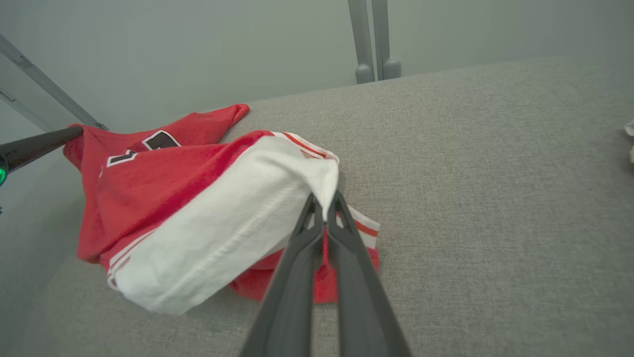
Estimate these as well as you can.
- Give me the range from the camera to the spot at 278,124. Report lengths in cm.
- 30.7 centimetres
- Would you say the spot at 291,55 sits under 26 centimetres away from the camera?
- No
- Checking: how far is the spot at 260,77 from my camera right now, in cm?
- 66.1 centimetres
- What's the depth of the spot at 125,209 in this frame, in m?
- 0.165 metres
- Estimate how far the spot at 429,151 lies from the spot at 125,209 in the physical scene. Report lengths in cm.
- 24.2 centimetres
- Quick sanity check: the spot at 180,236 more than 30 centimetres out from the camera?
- No
